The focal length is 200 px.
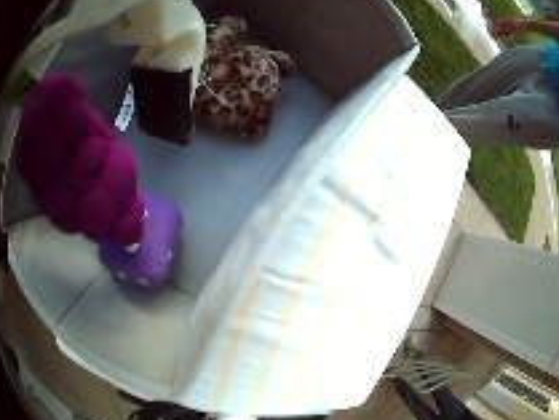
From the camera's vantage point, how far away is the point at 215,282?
186 millimetres

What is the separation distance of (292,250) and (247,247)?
0.14m

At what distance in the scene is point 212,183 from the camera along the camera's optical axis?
0.24m

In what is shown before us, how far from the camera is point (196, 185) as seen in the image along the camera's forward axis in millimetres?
234

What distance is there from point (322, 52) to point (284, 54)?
0.04m

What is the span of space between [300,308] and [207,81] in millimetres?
305

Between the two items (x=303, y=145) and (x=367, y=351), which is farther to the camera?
(x=367, y=351)

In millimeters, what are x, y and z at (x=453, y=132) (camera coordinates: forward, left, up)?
(308, -357, 176)

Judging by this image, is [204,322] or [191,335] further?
[191,335]

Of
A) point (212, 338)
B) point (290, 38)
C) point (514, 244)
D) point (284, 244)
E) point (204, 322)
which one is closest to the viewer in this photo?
point (212, 338)

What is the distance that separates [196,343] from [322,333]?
0.24m

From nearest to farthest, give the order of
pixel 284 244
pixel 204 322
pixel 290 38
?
pixel 204 322
pixel 290 38
pixel 284 244

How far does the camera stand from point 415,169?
299 millimetres

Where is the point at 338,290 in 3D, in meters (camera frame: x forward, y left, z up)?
(0.295, -0.087, -0.127)

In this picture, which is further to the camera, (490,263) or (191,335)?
(490,263)

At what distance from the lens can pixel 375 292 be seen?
0.31m

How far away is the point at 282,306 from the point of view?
0.922ft

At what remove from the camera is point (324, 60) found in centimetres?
19.0

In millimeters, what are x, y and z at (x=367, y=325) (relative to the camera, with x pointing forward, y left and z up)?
(316, -152, -216)

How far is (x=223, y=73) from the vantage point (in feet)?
0.54

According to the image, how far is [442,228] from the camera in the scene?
0.33m

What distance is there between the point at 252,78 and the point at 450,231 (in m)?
1.81

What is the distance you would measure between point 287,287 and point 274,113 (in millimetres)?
230
